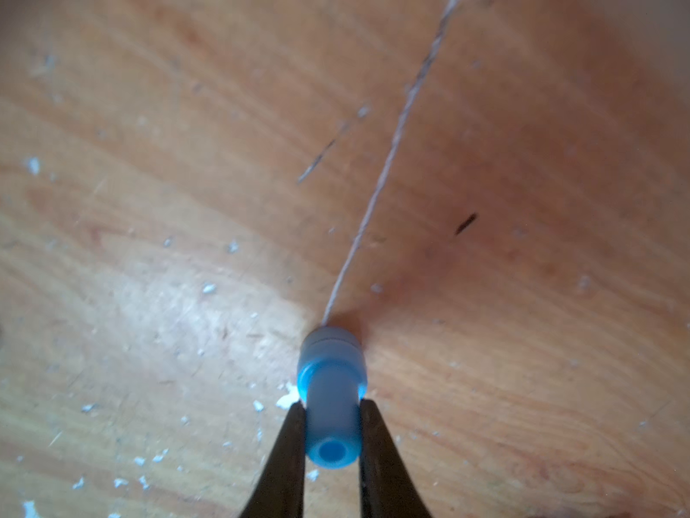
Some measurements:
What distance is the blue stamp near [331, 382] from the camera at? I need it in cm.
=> 9.5 centimetres
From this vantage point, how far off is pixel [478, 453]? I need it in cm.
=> 14.7 centimetres
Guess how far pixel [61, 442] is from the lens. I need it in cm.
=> 12.4 centimetres
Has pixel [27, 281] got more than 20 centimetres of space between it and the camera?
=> nope
